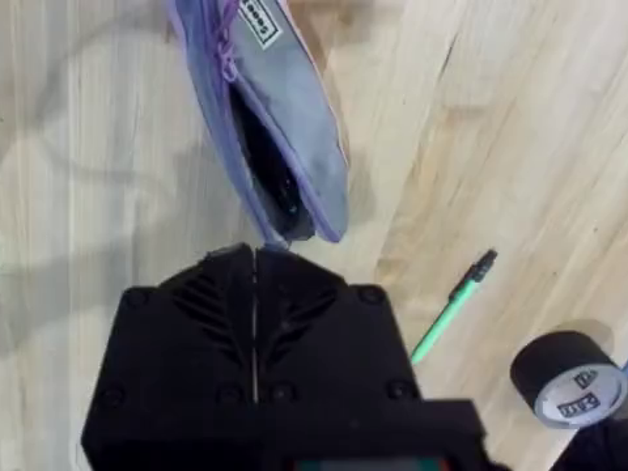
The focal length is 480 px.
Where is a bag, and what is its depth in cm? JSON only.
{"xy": [263, 102], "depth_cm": 28.1}
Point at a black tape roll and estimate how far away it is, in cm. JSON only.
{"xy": [568, 380], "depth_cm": 47.2}
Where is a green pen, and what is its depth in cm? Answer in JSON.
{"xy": [467, 288], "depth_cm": 46.0}
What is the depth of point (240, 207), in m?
0.42
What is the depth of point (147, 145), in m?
0.39
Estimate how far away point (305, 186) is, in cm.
29.7
